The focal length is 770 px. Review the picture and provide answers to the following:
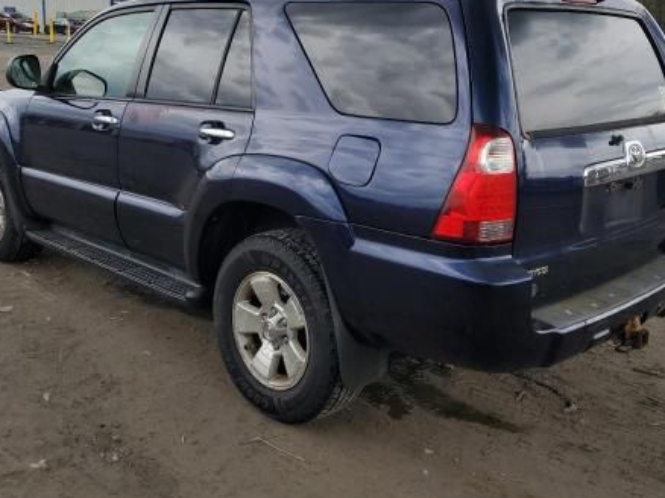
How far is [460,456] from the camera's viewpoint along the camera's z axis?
3.22m

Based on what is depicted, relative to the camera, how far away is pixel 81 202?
172 inches

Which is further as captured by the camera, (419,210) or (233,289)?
(233,289)

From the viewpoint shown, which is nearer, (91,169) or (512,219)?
(512,219)

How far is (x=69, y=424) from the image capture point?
11.0 feet

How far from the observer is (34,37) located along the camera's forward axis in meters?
44.4

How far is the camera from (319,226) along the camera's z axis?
298cm

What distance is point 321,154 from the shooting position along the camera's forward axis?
300 centimetres

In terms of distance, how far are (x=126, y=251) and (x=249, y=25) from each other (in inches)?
57.8

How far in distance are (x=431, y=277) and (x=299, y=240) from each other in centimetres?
72

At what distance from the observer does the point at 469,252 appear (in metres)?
2.65

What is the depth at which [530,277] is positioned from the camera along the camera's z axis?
8.79 feet

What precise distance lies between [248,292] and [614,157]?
1650mm

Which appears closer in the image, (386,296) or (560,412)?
(386,296)

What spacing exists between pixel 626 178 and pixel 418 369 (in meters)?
1.46

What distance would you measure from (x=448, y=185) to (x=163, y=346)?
2.11 metres

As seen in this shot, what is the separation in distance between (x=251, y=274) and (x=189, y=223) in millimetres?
438

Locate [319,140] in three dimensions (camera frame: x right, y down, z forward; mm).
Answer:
(-51, -431, 3025)

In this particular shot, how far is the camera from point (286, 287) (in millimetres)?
3213

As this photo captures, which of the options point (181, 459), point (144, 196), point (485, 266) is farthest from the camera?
point (144, 196)

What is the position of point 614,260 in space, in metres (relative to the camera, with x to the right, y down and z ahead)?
(1.17, 0.05, 3.18)

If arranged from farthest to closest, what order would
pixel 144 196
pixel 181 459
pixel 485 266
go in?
pixel 144 196 → pixel 181 459 → pixel 485 266

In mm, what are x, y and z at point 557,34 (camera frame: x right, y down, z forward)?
(892, -849, 2979)
